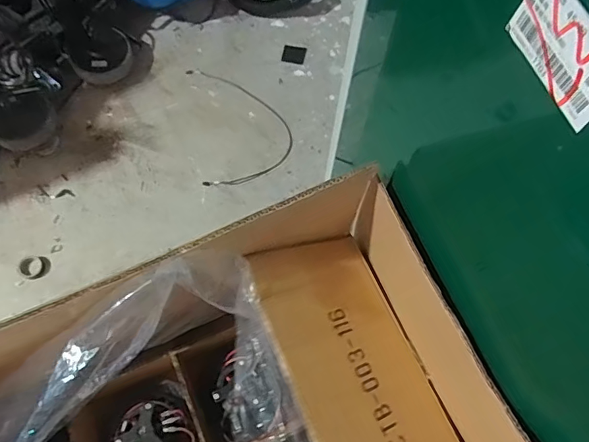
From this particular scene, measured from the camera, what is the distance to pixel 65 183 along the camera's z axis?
1077mm

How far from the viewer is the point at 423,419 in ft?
1.759

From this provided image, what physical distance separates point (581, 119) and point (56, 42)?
4.108 ft

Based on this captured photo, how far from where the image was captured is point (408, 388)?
54.8 centimetres

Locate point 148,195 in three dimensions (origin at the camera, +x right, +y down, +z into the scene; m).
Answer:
(-0.334, -0.058, 1.072)

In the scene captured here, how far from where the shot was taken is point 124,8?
4.160 feet

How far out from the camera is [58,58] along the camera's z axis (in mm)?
1174

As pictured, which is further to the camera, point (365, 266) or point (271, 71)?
point (271, 71)

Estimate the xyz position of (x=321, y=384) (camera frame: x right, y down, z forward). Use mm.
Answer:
(28, 168, 483)

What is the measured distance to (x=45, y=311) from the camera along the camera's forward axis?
0.404 meters

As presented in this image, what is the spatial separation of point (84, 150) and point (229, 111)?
35.7 cm

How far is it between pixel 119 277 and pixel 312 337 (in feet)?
0.700

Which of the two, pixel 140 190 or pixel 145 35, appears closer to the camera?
pixel 140 190

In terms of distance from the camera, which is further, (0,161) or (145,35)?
(145,35)

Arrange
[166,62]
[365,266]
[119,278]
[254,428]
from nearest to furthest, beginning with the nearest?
[119,278] → [254,428] → [365,266] → [166,62]

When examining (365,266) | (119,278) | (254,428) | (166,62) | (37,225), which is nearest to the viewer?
(119,278)

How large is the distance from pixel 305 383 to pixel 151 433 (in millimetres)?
225

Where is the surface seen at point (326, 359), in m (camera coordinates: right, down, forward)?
(0.034, 0.149, 0.504)

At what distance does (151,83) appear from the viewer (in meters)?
1.191

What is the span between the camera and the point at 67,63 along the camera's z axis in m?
1.181

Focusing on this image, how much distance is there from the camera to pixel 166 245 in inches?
40.41

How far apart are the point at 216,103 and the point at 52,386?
897 millimetres

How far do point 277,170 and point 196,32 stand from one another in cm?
47.8
